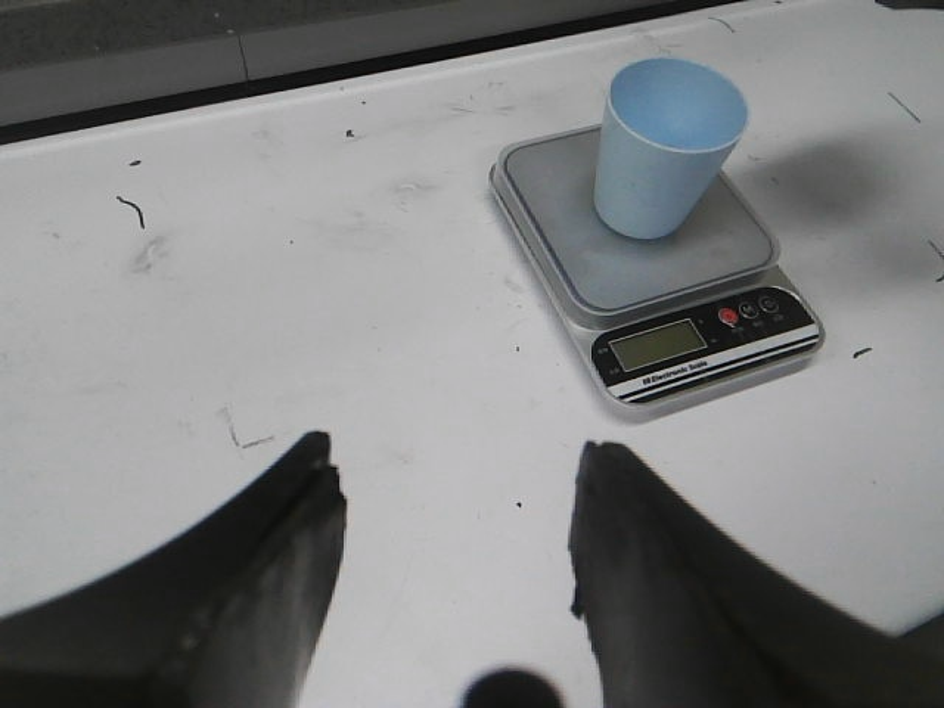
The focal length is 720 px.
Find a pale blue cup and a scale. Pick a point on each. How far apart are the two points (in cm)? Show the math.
Pale blue cup: at (673, 117), depth ≈ 42.4 cm
Scale: at (683, 317), depth ≈ 42.9 cm
Difference across the image ≈ 11.7 cm
Depth difference = 42.9 − 42.4 = 0.5 cm
Distance = √(difference across the image² + depth difference²) = √(11.7² + 0.5²) = 11.7 cm
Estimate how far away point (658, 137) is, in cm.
43.4
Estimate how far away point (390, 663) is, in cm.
33.4
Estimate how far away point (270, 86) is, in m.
0.554
